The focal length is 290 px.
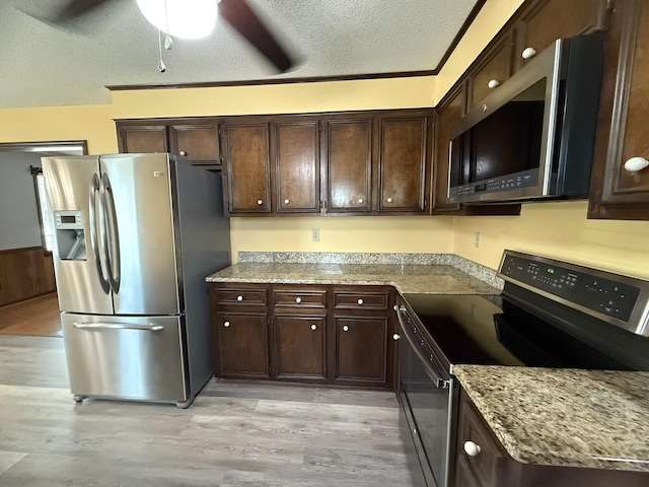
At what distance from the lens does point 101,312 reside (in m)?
2.14

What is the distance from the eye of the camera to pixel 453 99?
1.96 meters

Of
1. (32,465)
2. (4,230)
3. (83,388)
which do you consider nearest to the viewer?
(32,465)

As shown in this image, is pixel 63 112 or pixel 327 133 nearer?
pixel 327 133

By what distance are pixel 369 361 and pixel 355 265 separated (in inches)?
33.9

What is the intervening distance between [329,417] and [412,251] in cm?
159

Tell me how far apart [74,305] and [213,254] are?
1.04 m

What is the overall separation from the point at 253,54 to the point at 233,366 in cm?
246

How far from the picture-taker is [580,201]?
1242mm

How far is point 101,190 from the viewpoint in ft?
6.62

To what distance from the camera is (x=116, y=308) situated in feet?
6.98

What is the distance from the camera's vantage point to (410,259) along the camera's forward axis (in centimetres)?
277

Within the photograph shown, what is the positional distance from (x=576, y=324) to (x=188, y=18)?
1.92m

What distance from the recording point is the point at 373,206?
250cm

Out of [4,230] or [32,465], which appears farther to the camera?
[4,230]

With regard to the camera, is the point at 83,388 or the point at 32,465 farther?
the point at 83,388

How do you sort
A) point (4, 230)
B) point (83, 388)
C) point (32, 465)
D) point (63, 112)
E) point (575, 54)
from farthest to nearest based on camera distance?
point (4, 230), point (63, 112), point (83, 388), point (32, 465), point (575, 54)

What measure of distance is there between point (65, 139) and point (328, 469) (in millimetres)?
3903

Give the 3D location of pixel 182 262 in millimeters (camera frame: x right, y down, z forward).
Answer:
(-1032, 136, 2090)

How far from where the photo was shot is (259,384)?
2.47m

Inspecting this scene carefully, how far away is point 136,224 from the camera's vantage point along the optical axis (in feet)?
6.68

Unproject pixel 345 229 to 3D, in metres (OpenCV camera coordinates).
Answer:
(0.20, -0.13, 2.81)

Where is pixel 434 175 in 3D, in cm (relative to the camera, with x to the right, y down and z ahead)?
(91, -56, 238)
